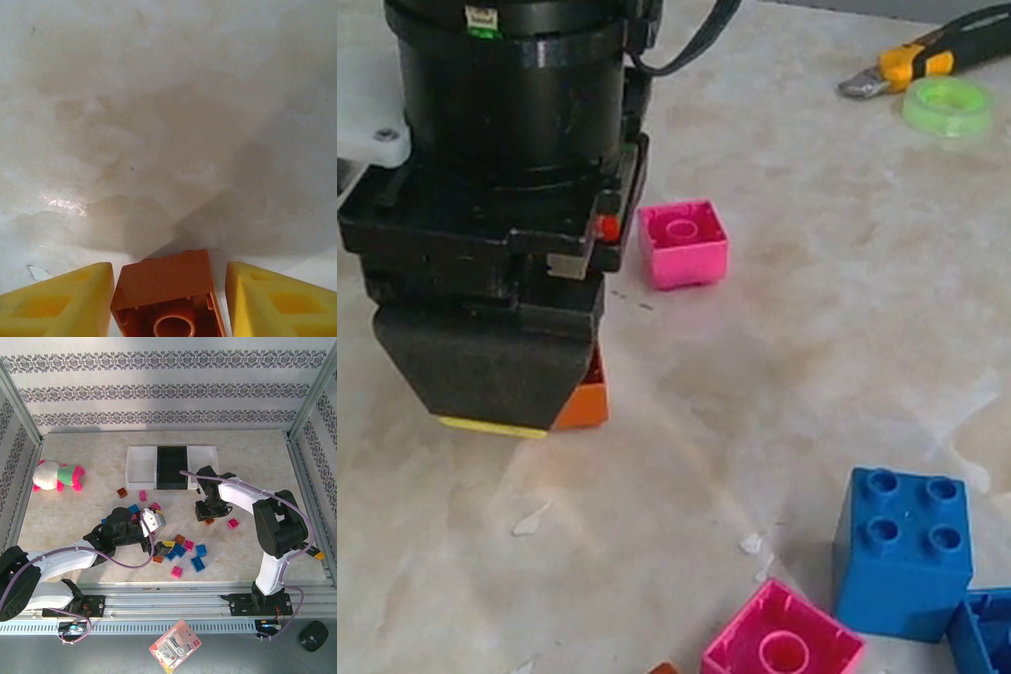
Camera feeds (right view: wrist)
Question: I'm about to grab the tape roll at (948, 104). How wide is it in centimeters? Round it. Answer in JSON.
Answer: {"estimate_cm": 5}

